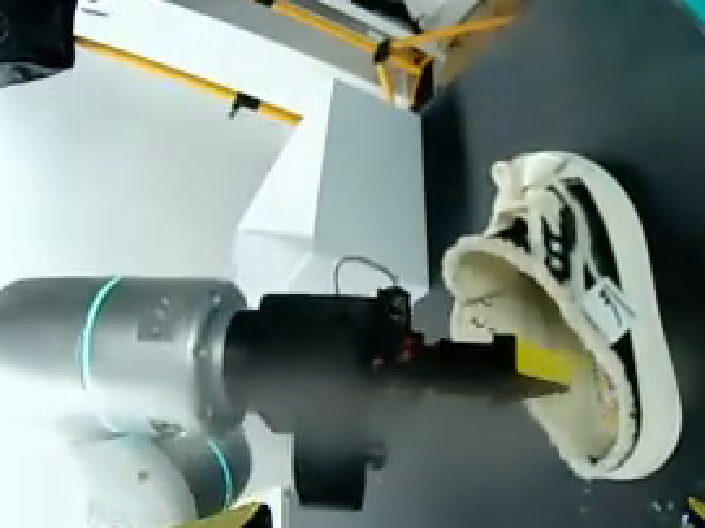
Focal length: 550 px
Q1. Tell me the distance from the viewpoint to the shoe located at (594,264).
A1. around 32.2 centimeters

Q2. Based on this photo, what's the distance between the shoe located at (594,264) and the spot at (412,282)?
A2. around 28.5 centimeters

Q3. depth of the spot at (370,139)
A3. around 67.9 centimeters

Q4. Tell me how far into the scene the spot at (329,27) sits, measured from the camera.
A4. around 214.4 centimeters

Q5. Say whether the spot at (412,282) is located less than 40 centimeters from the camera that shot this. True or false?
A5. false

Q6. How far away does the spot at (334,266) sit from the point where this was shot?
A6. around 56.2 centimeters

